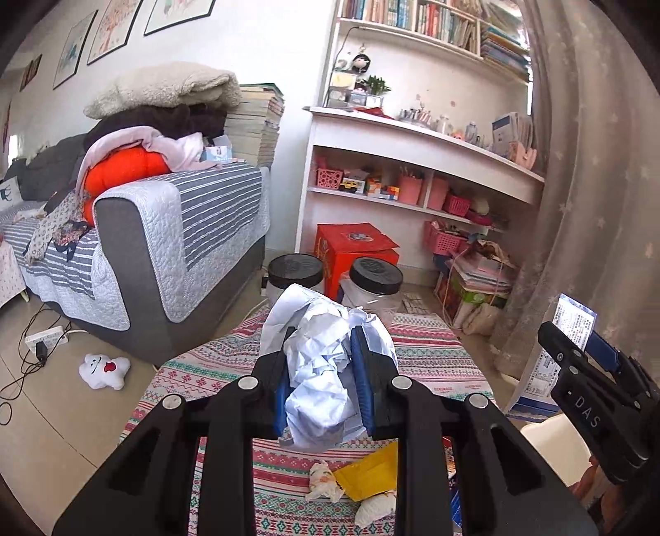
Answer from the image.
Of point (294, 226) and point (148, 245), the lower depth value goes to point (148, 245).
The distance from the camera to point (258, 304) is 0.966 metres.
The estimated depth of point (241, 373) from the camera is 0.382 metres.
